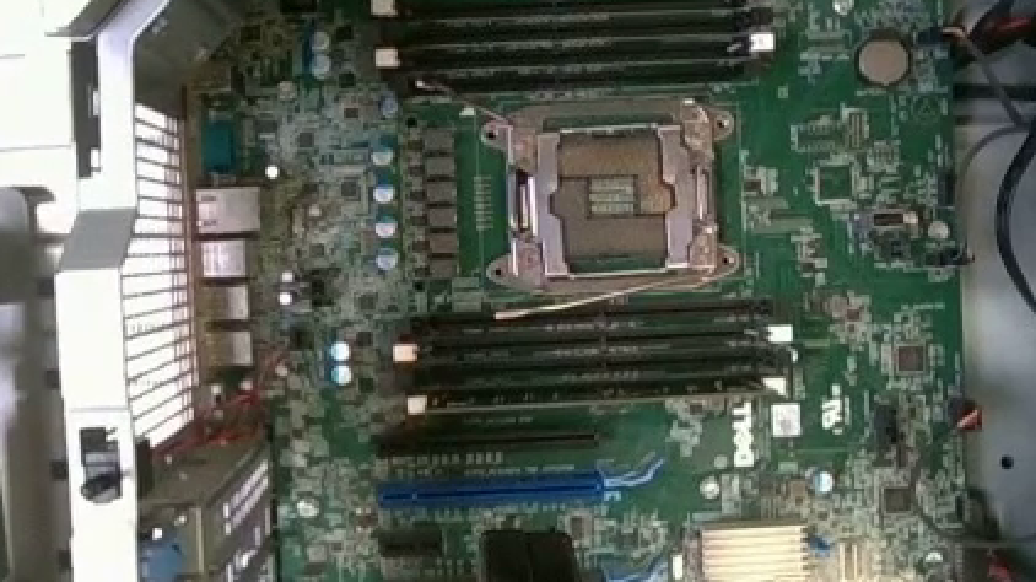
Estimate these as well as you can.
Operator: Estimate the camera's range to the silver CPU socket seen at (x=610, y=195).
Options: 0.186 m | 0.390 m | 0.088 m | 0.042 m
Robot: 0.390 m
